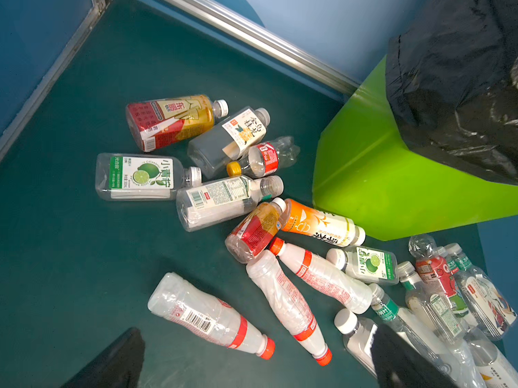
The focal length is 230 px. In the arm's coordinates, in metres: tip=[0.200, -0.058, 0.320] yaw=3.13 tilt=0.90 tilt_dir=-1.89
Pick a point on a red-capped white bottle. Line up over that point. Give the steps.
Red-capped white bottle: pixel (290, 307)
Where the gripper would land: (188, 310)
Gap right in the picture ≈ 0.157 m
Gap up in the picture ≈ 0.000 m
Picture right, in the arm's axes = (cos(yaw), sin(yaw)) = (cos(3.13), sin(3.13)) = (-1.000, 0.012)
Picture up, in the arm's axes = (-sin(yaw), cos(yaw)) = (-0.012, -1.000)
Move = gap right × picture right + gap up × picture up = 0.157 × (-1.000, 0.012) + 0.000 × (-0.012, -1.000) = (-0.157, 0.002) m
Goal = tip + move = (0.200, -0.058) + (-0.157, 0.002) = (0.043, -0.056) m
Distance to move = √((-0.157)² + 0.002²) = 0.157 m
Lined up before moving (within 0.02 m)? 0.157 ≥ 0.02, so no
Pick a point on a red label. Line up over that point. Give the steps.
Red label: pixel (269, 153)
Where the gripper would land: (188, 310)
Gap right in the picture ≈ 0.123 m
Gap up in the picture ≈ 0.251 m
Picture right, in the arm's axes = (cos(yaw), sin(yaw)) = (cos(3.13), sin(3.13)) = (-1.000, 0.012)
Picture up, in the arm's axes = (-sin(yaw), cos(yaw)) = (-0.012, -1.000)
Move = gap right × picture right + gap up × picture up = 0.123 × (-1.000, 0.012) + 0.251 × (-0.012, -1.000) = (-0.126, -0.250) m
Goal = tip + move = (0.200, -0.058) + (-0.126, -0.250) = (0.074, -0.308) m
Distance to move = √((-0.126)² + (-0.250)²) = 0.280 m
Lined up before moving (within 0.02 m)? 0.280 ≥ 0.02, so no
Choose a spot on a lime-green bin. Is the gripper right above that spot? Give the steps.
Lime-green bin: pixel (404, 195)
Where the gripper would land: (188, 310)
Gap right in the picture ≈ 0.339 m
Gap up in the picture ≈ 0.165 m
Picture right, in the arm's axes = (cos(yaw), sin(yaw)) = (cos(3.13), sin(3.13)) = (-1.000, 0.012)
Picture up, in the arm's axes = (-sin(yaw), cos(yaw)) = (-0.012, -1.000)
Move = gap right × picture right + gap up × picture up = 0.339 × (-1.000, 0.012) + 0.165 × (-0.012, -1.000) = (-0.341, -0.161) m
Goal = tip + move = (0.200, -0.058) + (-0.341, -0.161) = (-0.141, -0.219) m
Distance to move = √((-0.341)² + (-0.161)²) = 0.377 m
Lined up (within 0.02 m)? 0.377 ≥ 0.02, so no
